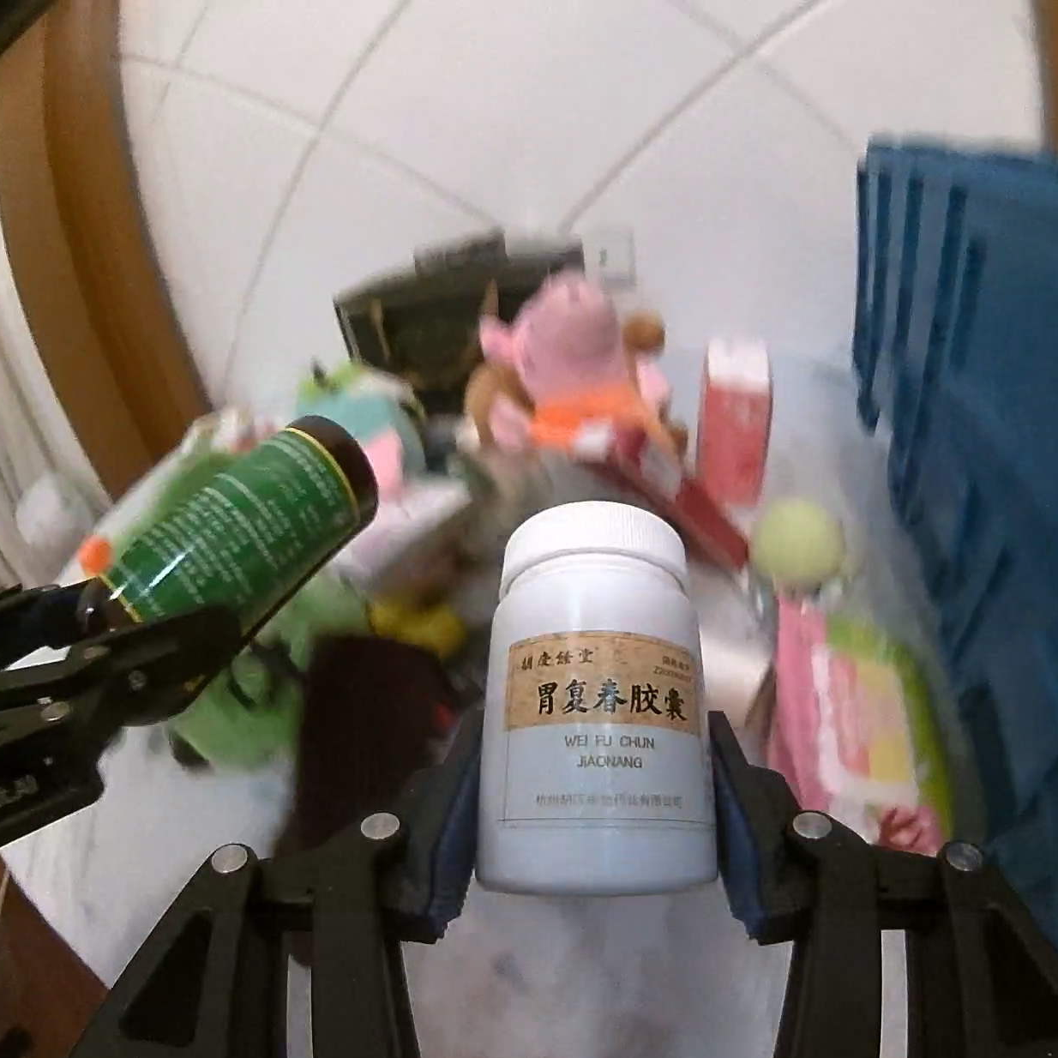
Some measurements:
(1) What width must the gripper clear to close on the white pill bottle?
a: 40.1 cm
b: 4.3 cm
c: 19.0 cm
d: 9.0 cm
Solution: b: 4.3 cm
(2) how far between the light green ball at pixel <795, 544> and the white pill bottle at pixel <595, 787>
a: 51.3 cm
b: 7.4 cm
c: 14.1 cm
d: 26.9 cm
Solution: d: 26.9 cm
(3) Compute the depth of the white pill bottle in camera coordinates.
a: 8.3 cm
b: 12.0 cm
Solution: a: 8.3 cm
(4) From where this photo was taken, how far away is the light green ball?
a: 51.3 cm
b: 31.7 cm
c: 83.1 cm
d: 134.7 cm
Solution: b: 31.7 cm
